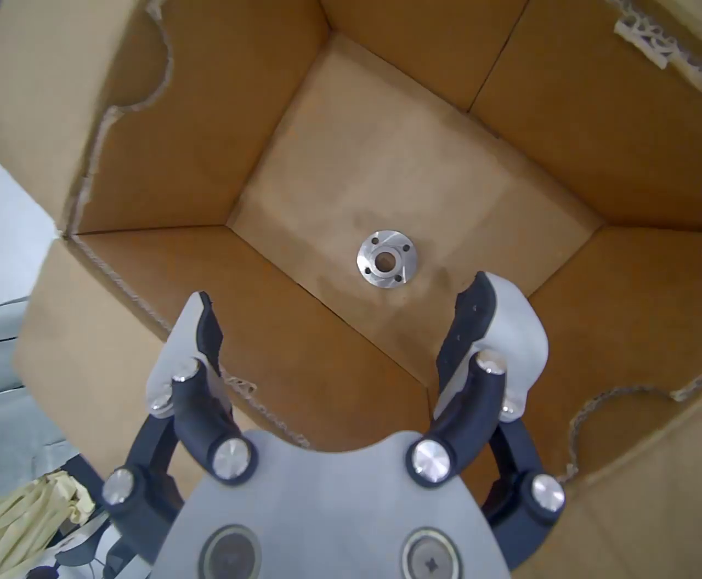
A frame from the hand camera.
Question: To grasp the round metal flange at (386, 260), what opening width is needed? I need it in inches. Tell me briefly.
Answer: Probably around 2.2 inches.

Question: How far does the round metal flange at (386, 260) lie from the point of view of this shot? I need it in inches. Tell me briefly.
Answer: Estimated at 9.9 inches.

